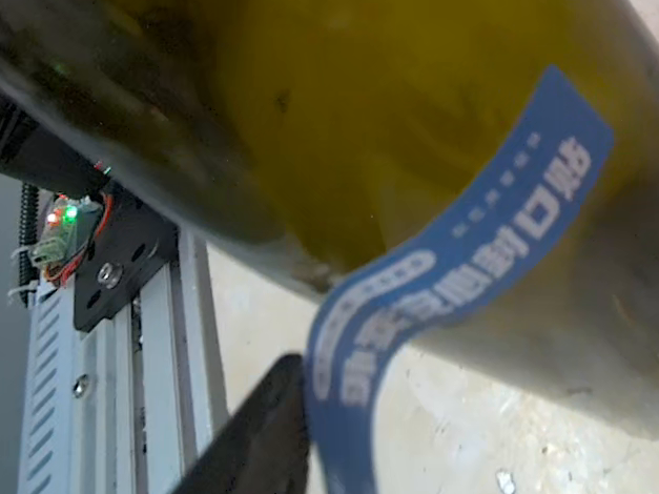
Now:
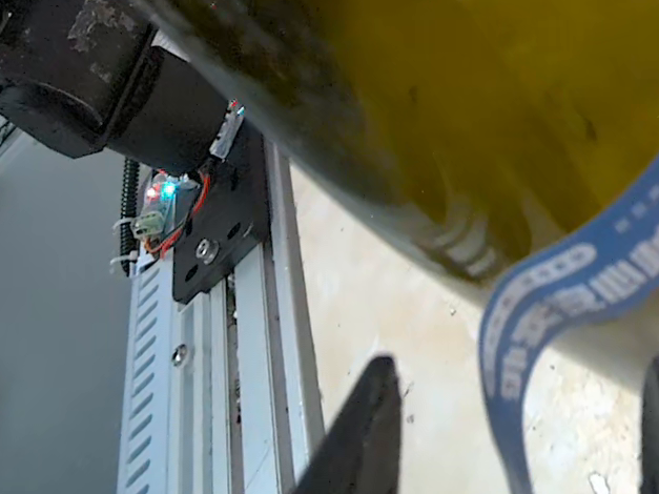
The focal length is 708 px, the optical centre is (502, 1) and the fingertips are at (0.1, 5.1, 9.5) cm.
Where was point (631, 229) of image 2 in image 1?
[469, 233]
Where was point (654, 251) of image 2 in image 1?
[497, 253]
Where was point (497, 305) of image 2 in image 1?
[333, 312]
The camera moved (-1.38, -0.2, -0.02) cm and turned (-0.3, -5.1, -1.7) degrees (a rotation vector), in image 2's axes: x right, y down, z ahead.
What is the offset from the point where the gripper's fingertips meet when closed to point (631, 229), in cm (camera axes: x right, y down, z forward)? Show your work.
Match in image 1: (469, 233)
Lens distortion: small
Corrected for the turn = (469, 233) rotated by (0.3, 5.1, 1.7) degrees = (525, 229)
Parallax in x = 525 - 631 = -106 px
Pixels from centre = 525 - 502 = 23 px
Depth = (focal length × move right - pixels from centre × move ahead) / parallax = (708 × (-1.38) - 23 × (-0.02)) / (-106) = (-977.04 - (-0.46)) / (-106) = -976.58 / (-106) = 9.2 cm
Right of the camera ≈ 1.7 cm
Down from the camera ≈ 2.8 cm
Offset = (right, down, depth) - fingertips = (1.7, 2.8, 9.2) - (0.1, 5.1, 9.5) = (1.6, -2.3, -0.3) cm
If I closed now, would that point be between the fingertips? no
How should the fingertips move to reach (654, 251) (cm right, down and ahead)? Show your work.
Match in image 1: (497, 253)
Lens distortion: small
Corrected for the turn = (497, 253) rotated by (0.3, 5.1, 1.7) degrees = (553, 250)
Parallax in x = 553 - 654 = -101 px
Pixels from centre = 553 - 502 = 51 px
Depth = (focal length × move right - pixels from centre × move ahead) / parallax = (708 × (-1.38) - 51 × (-0.02)) / (-101) = (-977.04 - (-1.02)) / (-101) = -976.02 / (-101) = 9.7 cm
Right of the camera ≈ 2.1 cm
Down from the camera ≈ 3.2 cm
Offset = (right, down, depth) - fingertips = (2.1, 3.2, 9.7) - (0.1, 5.1, 9.5) = (2.0, -1.9, 0.2) cm
If I closed now, would that point be between the fingertips? maybe
